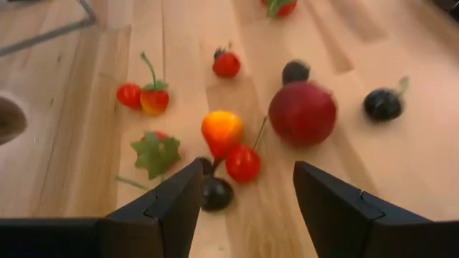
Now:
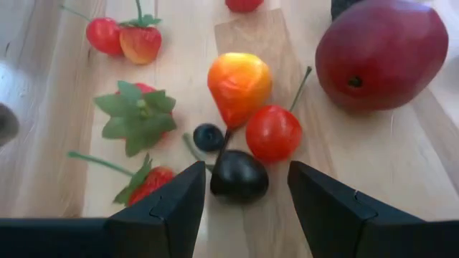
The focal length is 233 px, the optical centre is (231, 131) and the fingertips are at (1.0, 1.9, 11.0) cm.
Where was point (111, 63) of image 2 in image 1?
[132, 114]
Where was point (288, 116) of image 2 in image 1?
[252, 152]
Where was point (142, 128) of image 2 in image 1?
[159, 162]
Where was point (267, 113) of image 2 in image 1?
[239, 151]
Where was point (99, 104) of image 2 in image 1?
[133, 147]
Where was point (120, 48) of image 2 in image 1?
[140, 104]
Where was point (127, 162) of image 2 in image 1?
[146, 184]
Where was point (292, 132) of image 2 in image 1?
[254, 163]
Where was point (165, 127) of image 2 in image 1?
[173, 160]
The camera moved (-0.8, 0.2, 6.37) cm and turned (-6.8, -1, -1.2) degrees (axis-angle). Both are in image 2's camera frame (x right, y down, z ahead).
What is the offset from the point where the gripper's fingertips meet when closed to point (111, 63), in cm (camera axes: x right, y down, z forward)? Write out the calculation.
Match in image 1: (132, 114)
Lens distortion: small
Without the rotation = (132, 114) rotated by (6.8, 1, 1.2) degrees = (136, 84)
Parallax in x = 136 − 111 = 25 px
Pixels from centre = 136 − 231 = -95 px
Depth = (focal length × move right − pixels from centre × move ahead) ÷ parallax = (233 × (-0.8) − (-95) × 6.37) ÷ 25 = (-186.4 − (-605.15)) ÷ 25 = 418.75 ÷ 25 = 16.8 cm
Right of the camera = (x − centre x) × depth ÷ focal length = (111 − 231) × 16.8 ÷ 233 = -8.7 cm
Down from the camera = (y − centre y) × depth ÷ focal length = (63 − 131) × 16.8 ÷ 233 = -4.9 cm
From the fingertips = (right, down, depth) − fingertips = (-8.7, -4.9, 16.8) − (1.0, 1.9, 11.0) = (-9.7, -6.8, 5.8) cm
Between the fingers? no
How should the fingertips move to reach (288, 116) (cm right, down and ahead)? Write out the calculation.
Match in image 1: (252, 152)
Lens distortion: small
Without the rotation = (252, 152) rotated by (6.8, 1, 1.2) degrees = (256, 125)
Parallax in x = 256 − 288 = -32 px
Pixels from centre = 256 − 231 = 25 px
Depth = (focal length × move right − pixels from centre × move ahead) ÷ parallax = (233 × (-0.8) − 25 × 6.37) ÷ (-32) = (-186.4 − 159.25) ÷ (-32) = -345.65 ÷ (-32) = 10.8 cm
Right of the camera = (x − centre x) × depth ÷ focal length = (288 − 231) × 10.8 ÷ 233 = 2.6 cm
Down from the camera = (y − centre y) × depth ÷ focal length = (116 − 131) × 10.8 ÷ 233 = -0.7 cm
From the fingertips = (right, down, depth) − fingertips = (2.6, -0.7, 10.8) − (1.0, 1.9, 11.0) = (1.6, -2.6, -0.2) cm
Between the fingers? no
